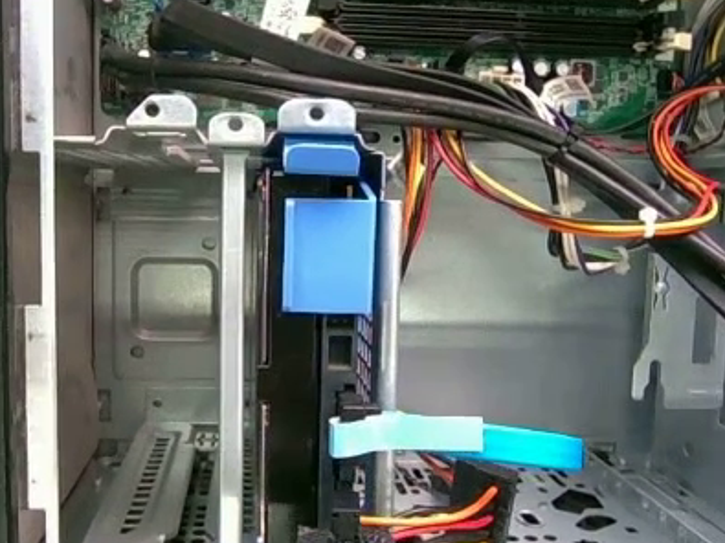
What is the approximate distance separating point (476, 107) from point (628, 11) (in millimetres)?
115

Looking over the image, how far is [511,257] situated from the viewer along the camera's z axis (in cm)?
33.8

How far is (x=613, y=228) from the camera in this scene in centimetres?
23.4

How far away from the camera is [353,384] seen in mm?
173

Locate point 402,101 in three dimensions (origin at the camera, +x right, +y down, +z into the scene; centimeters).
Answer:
(1.3, -5.5, 23.6)

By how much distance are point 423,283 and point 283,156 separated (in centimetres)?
17.7

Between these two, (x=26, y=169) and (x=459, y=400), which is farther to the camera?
(x=459, y=400)

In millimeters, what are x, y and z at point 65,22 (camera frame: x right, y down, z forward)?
(-105, -88, 248)

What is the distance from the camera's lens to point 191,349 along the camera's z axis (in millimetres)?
315

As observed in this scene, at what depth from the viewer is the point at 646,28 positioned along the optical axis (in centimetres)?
30.8

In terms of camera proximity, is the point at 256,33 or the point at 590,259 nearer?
the point at 256,33

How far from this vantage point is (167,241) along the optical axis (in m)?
0.309

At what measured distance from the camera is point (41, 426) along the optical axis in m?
0.150

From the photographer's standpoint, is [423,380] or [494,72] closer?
[494,72]

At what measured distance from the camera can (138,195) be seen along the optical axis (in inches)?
12.01

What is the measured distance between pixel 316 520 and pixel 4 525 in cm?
7.0

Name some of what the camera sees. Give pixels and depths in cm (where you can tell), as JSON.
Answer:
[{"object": "metal drive cage", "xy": [158, 299], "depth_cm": 31.1}, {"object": "light blue data cable", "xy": [450, 444]}, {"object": "disk", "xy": [325, 265], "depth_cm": 16.4}]
